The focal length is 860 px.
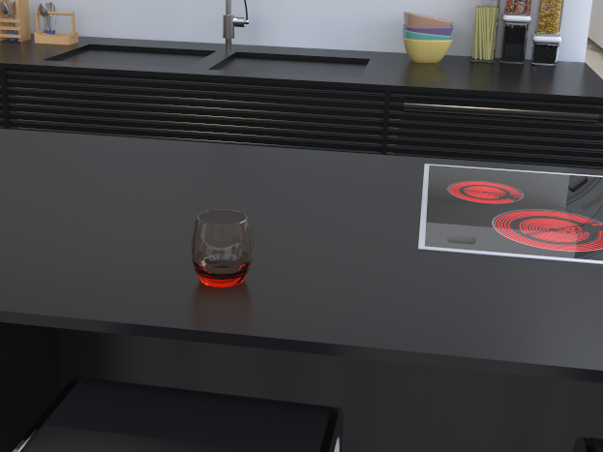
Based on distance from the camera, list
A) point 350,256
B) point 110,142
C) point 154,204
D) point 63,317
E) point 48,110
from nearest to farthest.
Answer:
1. point 63,317
2. point 350,256
3. point 154,204
4. point 110,142
5. point 48,110

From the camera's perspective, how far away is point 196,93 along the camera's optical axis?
10.2ft

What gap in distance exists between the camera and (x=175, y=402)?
1.23 m

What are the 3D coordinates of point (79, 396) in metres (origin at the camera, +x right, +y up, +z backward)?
(-0.32, -0.24, -1.23)

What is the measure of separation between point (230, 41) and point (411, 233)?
7.43ft

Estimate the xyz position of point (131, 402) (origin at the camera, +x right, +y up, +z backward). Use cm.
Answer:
(-24, -25, -122)

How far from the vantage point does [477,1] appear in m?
3.48

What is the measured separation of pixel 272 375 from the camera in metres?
1.57

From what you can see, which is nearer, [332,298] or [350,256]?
[332,298]

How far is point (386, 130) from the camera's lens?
3.04 metres

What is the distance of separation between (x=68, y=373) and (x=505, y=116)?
1.89m

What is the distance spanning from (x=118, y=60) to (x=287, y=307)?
2413mm

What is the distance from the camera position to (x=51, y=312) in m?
1.23

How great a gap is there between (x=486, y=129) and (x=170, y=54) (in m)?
1.40

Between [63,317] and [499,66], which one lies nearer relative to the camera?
[63,317]

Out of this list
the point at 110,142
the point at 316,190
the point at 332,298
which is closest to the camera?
the point at 332,298

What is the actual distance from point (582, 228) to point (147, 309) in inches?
33.4

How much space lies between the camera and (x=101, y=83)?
125 inches

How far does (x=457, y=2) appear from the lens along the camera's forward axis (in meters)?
3.64

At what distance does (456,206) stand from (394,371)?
387 mm

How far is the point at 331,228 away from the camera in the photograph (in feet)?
5.21

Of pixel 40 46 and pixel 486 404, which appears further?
pixel 40 46

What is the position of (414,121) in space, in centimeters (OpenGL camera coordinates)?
(40, 37, -303)
